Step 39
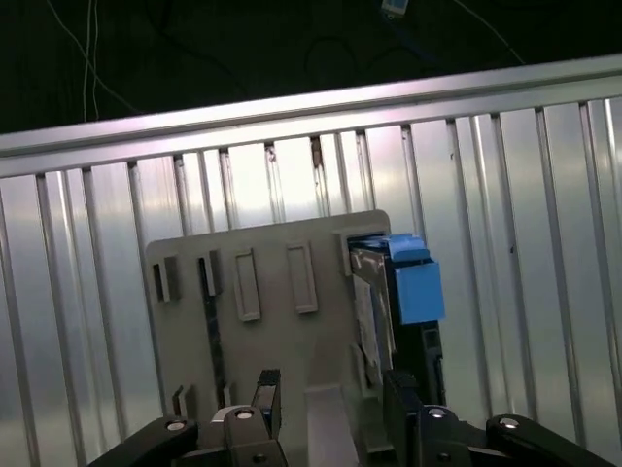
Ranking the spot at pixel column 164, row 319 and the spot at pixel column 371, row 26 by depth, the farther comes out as the spot at pixel column 371, row 26.
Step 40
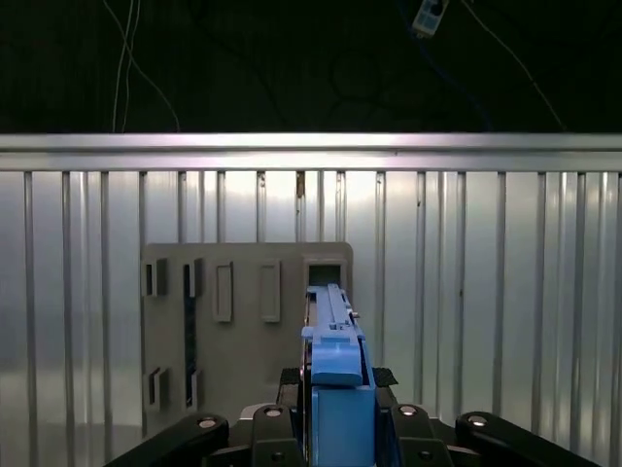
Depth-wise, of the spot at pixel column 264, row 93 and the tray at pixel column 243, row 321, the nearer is the tray at pixel column 243, row 321.
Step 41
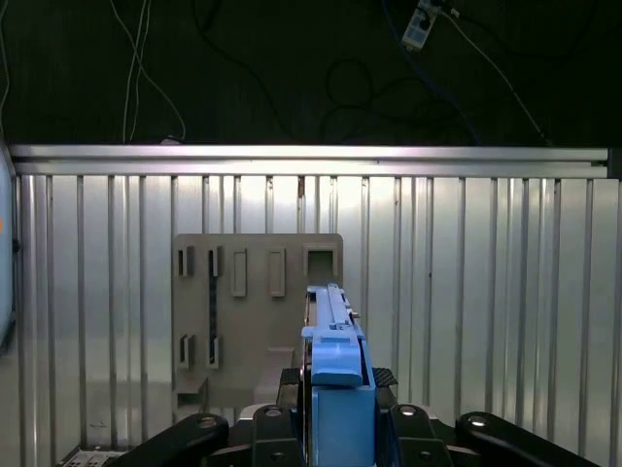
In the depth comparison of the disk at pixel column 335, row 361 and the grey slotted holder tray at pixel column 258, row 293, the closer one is the disk.
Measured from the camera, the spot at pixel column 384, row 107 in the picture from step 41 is 127.0 cm away.
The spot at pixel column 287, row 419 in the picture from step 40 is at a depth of 10.9 cm.
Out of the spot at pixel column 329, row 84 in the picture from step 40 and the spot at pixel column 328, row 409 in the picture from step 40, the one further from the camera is the spot at pixel column 329, row 84 in the picture from step 40.
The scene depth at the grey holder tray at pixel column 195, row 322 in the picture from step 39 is 32.6 cm.
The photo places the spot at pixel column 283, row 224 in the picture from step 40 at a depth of 38.8 cm.
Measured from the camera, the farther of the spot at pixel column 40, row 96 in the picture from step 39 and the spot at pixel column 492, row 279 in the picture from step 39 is the spot at pixel column 40, row 96 in the picture from step 39.
